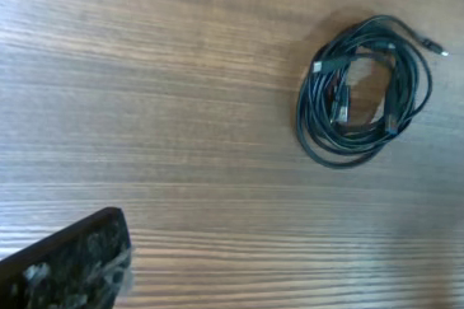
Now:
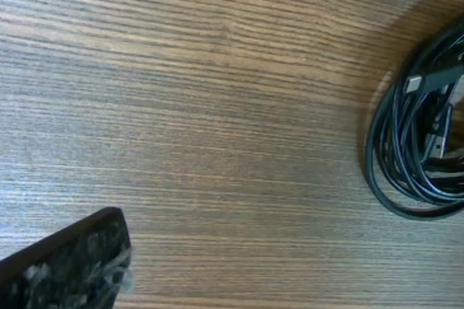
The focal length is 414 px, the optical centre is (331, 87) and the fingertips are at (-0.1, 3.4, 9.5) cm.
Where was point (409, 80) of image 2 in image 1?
[314, 65]
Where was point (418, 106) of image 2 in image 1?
[323, 83]
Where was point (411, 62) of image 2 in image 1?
[318, 58]
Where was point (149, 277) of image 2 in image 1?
[153, 216]
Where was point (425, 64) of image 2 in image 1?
[325, 57]
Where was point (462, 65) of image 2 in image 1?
[346, 55]
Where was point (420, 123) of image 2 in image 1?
[326, 95]
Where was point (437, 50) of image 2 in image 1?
[333, 49]
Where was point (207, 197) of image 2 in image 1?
[193, 155]
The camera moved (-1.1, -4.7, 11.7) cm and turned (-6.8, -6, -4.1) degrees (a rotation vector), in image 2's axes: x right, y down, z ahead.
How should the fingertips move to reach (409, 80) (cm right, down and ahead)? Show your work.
Same point in image 1: (314, 65)
Lens distortion: small
Corrected for the turn = (314, 65) rotated by (6.8, 6, 4.1) degrees = (361, 15)
Parallax in y = 15 - 80 = -65 px
Pixels from centre = 15 - 87 = -72 px
Depth = (focal length * move down - pixels from centre * move ahead) / parallax = (414 * (-4.7) - (-72) * 11.7) / (-65) = (-1945.8 - (-842.4)) / (-65) = -1103.4 / (-65) = 17.0 cm
Right of the camera = (x - centre x) * depth / focal length = (409 - 331) * 17.0 / 414 = 3.2 cm
Down from the camera = (y - centre y) * depth / focal length = (80 - 87) * 17.0 / 414 = -0.3 cm
From the fingertips = (right, down, depth) - fingertips = (3.2, -0.3, 17.0) - (-0.1, 3.4, 9.5) = (3.3, -3.7, 7.5) cm
Between the fingers? no
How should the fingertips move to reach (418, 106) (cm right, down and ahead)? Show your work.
Same point in image 1: (323, 83)
Lens distortion: small
Corrected for the turn = (323, 83) rotated by (6.8, 6, 4.1) degrees = (369, 34)
Parallax in y = 34 - 106 = -72 px
Pixels from centre = 34 - 87 = -53 px
Depth = (focal length * move down - pixels from centre * move ahead) / parallax = (414 * (-4.7) - (-53) * 11.7) / (-72) = (-1945.8 - (-620.1)) / (-72) = -1325.7 / (-72) = 18.4 cm
Right of the camera = (x - centre x) * depth / focal length = (418 - 331) * 18.4 / 414 = 3.9 cm
Down from the camera = (y - centre y) * depth / focal length = (106 - 87) * 18.4 / 414 = 0.8 cm
From the fingertips = (right, down, depth) - fingertips = (3.9, 0.8, 18.4) - (-0.1, 3.4, 9.5) = (4.0, -2.6, 8.9) cm
Between the fingers? no
